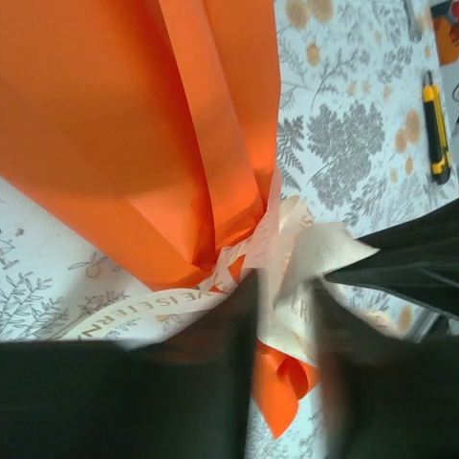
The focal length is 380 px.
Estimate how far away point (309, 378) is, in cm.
23.2
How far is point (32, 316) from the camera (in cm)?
20.8
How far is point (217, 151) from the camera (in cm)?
18.2
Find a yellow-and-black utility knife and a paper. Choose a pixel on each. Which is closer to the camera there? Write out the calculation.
Yellow-and-black utility knife: at (437, 115), depth: about 53.3 cm
Paper: at (102, 124), depth: about 15.7 cm
Depths: 15.7 < 53.3
Closer: paper
